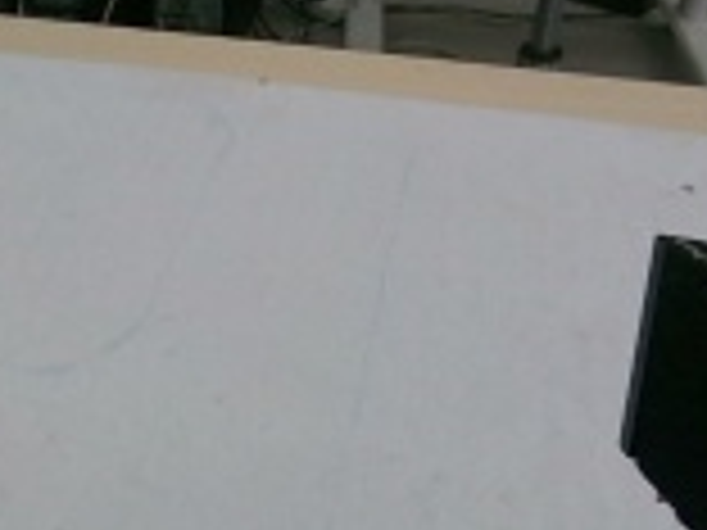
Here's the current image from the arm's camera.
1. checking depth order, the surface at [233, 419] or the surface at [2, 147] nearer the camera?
Should be the surface at [233, 419].
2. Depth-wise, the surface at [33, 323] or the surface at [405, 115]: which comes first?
The surface at [33, 323] sits closer.
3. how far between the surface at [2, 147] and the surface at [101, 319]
About 4.8 inches apart.
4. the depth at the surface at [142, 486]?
Maybe 10.2 inches.
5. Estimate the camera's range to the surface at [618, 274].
13.8 inches from the camera.
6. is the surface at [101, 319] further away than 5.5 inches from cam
Yes.
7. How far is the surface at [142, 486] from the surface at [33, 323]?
Estimated: 3.1 inches.
